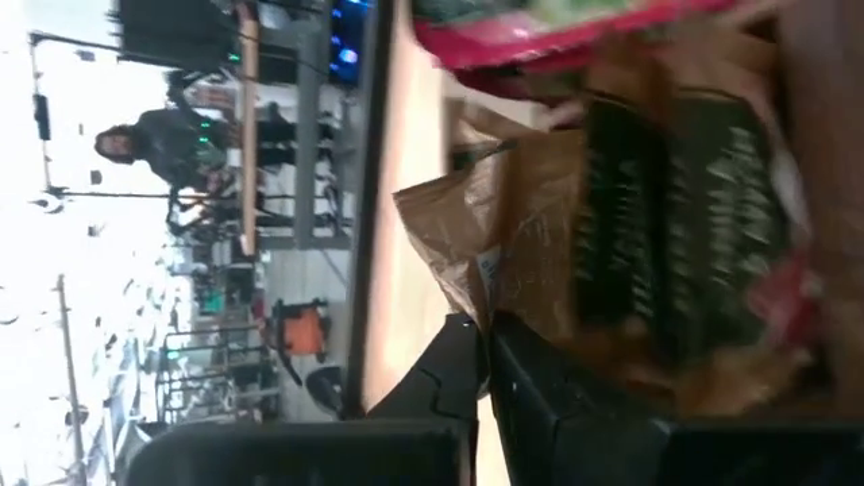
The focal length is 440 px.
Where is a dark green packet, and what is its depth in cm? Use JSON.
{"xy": [731, 242], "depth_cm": 10.5}
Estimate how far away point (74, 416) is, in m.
3.55
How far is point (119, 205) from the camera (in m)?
3.54
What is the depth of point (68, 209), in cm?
339.4
